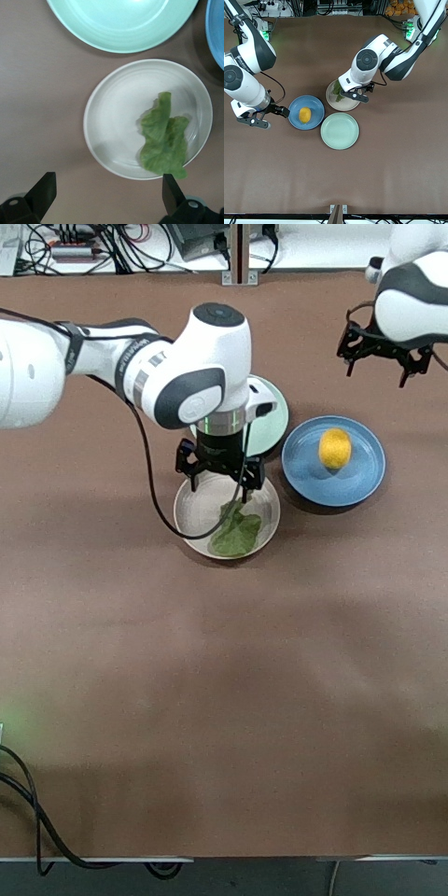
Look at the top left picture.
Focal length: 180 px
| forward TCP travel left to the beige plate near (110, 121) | 5in |
